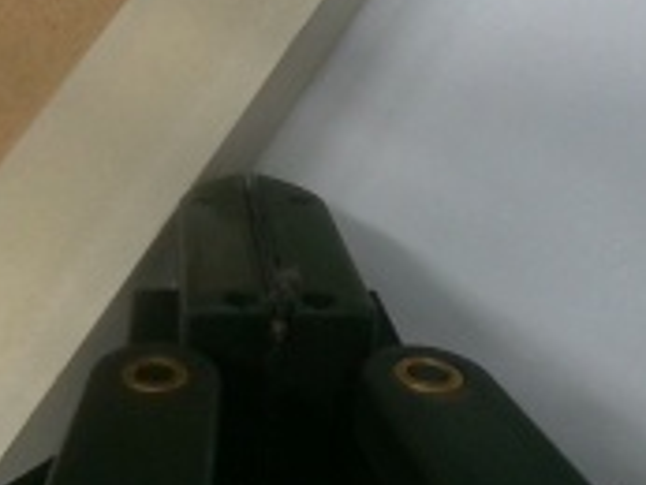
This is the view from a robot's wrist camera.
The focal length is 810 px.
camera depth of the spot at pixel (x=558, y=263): 122 millimetres
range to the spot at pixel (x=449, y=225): 123 millimetres
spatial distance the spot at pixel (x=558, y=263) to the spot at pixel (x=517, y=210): 9 millimetres
